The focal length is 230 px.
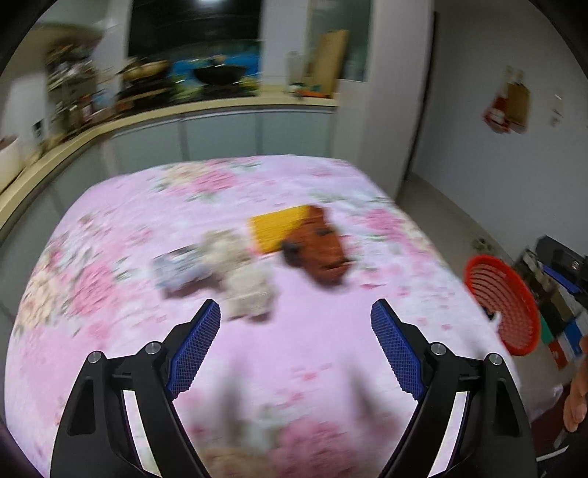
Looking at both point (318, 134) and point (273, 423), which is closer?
point (273, 423)

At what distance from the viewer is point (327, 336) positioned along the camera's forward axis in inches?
7.53

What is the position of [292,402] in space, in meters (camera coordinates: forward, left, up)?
(0.144, 0.001, -0.121)

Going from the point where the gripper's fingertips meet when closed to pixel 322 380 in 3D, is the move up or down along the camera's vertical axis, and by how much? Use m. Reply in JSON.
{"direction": "down", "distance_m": 0.076}

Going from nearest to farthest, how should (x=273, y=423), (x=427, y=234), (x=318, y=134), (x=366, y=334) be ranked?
(x=273, y=423)
(x=366, y=334)
(x=318, y=134)
(x=427, y=234)

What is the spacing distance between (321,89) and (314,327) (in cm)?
119.9

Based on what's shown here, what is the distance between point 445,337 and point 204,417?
9.16 inches

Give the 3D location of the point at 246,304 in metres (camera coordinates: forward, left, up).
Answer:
(0.181, 0.039, -0.050)

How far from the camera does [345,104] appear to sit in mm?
907

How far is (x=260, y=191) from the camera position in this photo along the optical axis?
1.189 ft

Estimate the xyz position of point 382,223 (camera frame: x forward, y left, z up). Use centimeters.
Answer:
(32.0, -13.2, 3.1)

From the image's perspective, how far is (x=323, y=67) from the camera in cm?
93.1

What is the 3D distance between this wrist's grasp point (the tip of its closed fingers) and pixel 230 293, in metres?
0.080

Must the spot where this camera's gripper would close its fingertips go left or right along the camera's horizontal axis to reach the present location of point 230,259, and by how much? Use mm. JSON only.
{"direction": "left", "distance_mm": 54}

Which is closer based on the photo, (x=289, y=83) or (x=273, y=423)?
(x=273, y=423)

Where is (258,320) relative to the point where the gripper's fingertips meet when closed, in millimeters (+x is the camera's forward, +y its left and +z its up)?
(69, 32, -35)

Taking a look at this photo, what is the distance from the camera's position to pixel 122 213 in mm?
294

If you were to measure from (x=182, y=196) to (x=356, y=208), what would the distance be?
28.4cm

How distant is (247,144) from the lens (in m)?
0.999

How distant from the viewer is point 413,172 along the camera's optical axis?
2186 mm

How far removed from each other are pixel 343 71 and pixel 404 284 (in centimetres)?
108.8

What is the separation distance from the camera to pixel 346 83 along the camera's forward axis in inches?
33.34

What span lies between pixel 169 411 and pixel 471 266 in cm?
41.2

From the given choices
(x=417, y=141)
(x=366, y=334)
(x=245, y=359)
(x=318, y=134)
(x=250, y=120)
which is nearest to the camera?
(x=245, y=359)

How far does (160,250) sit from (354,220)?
267 millimetres

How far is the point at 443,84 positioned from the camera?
4.569ft

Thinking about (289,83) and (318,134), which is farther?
(289,83)
